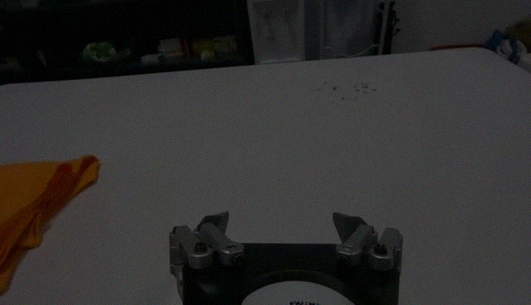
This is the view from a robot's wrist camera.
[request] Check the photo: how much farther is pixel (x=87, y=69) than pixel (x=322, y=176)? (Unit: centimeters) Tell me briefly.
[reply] Roughly 147cm farther from the camera.
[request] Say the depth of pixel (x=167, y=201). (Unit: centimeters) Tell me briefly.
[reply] Around 32cm.
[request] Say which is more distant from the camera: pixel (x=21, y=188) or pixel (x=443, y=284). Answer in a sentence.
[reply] That would be pixel (x=21, y=188).
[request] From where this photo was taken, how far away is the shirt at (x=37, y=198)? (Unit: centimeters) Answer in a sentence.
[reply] I'd say 33cm.
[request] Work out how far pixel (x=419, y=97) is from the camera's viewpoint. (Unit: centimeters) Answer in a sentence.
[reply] The camera is 45cm from pixel (x=419, y=97).
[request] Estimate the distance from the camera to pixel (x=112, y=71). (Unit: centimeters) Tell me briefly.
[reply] Around 178cm.
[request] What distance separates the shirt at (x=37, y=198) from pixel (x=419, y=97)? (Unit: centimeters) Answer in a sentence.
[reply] I get 56cm.
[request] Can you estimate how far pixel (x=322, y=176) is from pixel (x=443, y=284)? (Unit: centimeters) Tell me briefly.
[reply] roughly 16cm
